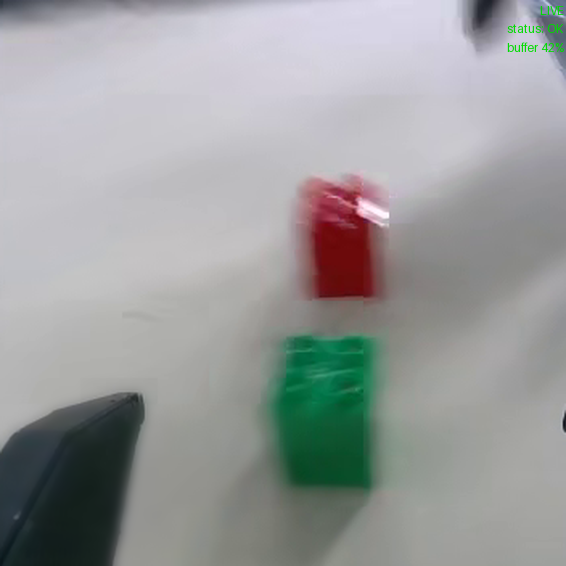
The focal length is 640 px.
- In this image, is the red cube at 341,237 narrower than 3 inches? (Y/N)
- Y
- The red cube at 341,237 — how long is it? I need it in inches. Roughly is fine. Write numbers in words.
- two inches
